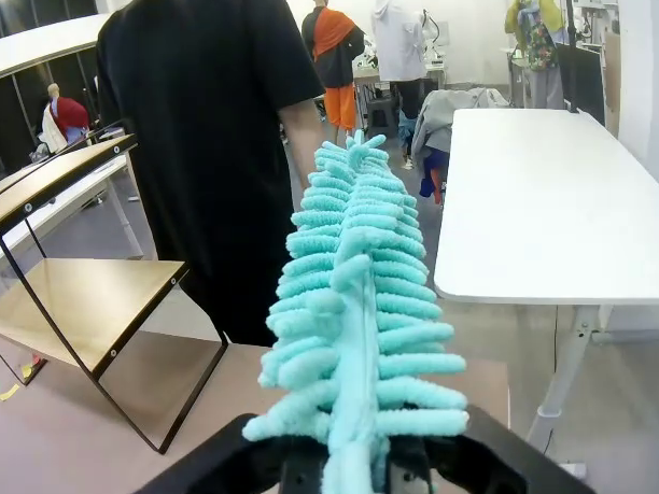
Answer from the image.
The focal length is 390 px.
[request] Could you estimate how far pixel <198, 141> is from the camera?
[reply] Pixel <198, 141> is at a depth of 65 centimetres.
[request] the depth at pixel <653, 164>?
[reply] Pixel <653, 164> has a depth from the camera of 98 centimetres.
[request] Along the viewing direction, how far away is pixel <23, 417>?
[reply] Pixel <23, 417> sits 48 centimetres from the camera.
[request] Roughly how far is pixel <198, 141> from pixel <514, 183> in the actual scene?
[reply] Going straight from pixel <198, 141> to pixel <514, 183> covers 70 centimetres.
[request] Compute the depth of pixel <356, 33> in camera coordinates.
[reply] The z-distance from the camera to pixel <356, 33> is 292 centimetres.
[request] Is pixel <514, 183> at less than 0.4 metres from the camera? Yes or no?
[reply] No
